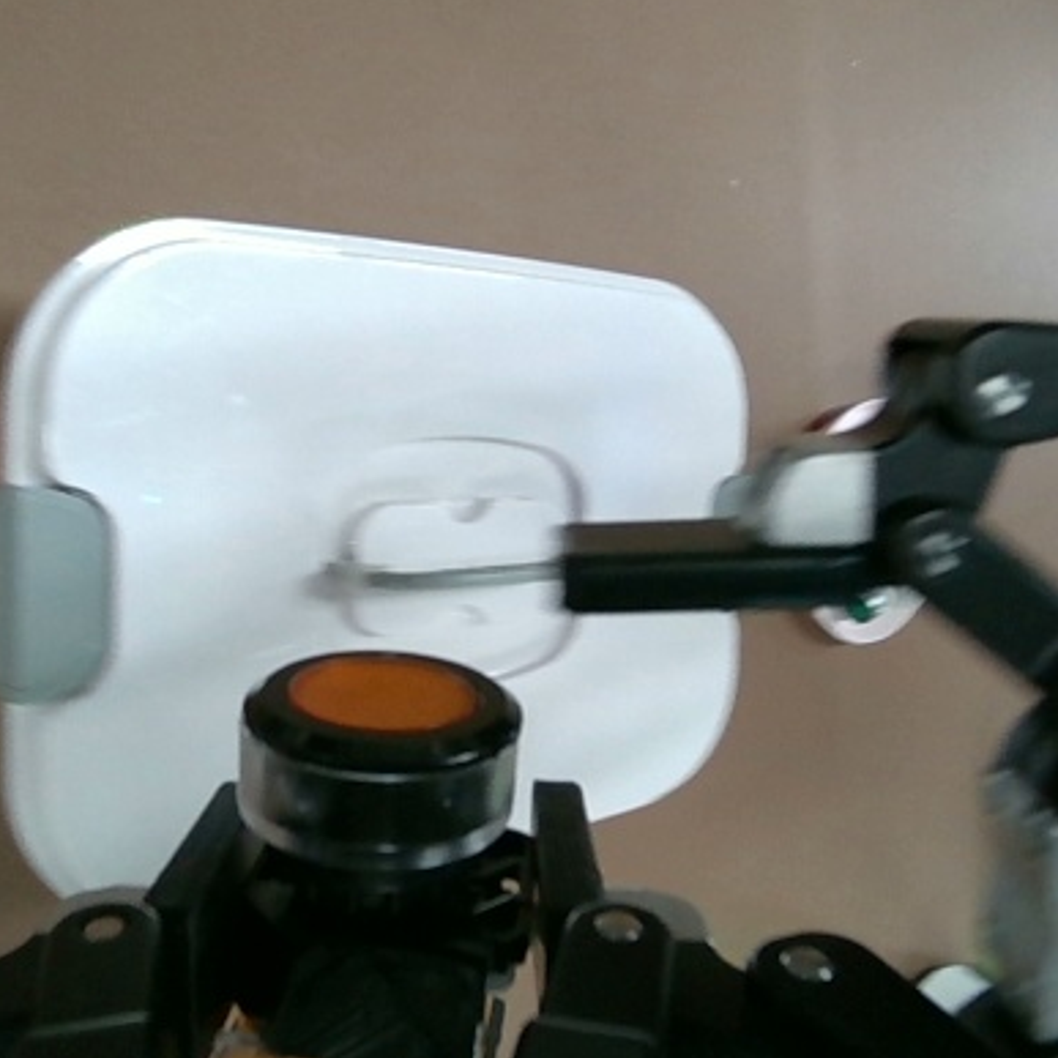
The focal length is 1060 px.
From the image, the width of the switch near 384,739 is estimated at 1.3 inches.
The depth of the switch near 384,739 is 5.0 inches.
